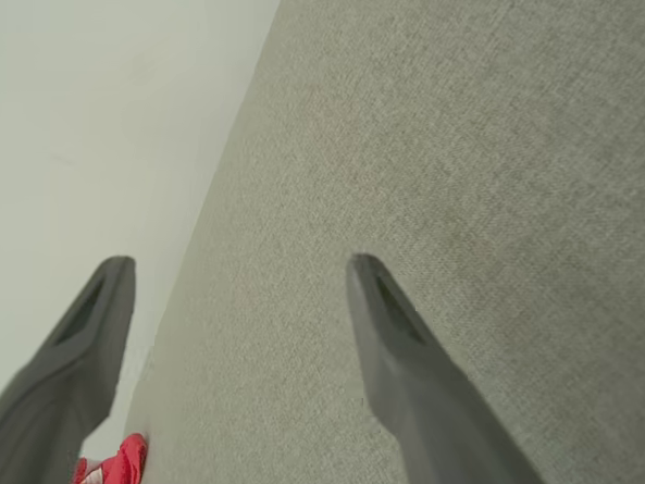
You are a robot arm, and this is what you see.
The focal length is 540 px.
distance camera to the spot at (64, 260): 66.4 centimetres
viewer distance to the spot at (256, 11): 51.2 centimetres
the spot at (183, 164) vs the spot at (620, 224) closest: the spot at (620, 224)
Distance (the spot at (512, 318), the spot at (256, 11)): 45.8 centimetres
the spot at (64, 260) ↔ the spot at (208, 66) distance: 32.8 centimetres
the spot at (208, 66) depth value: 53.8 centimetres
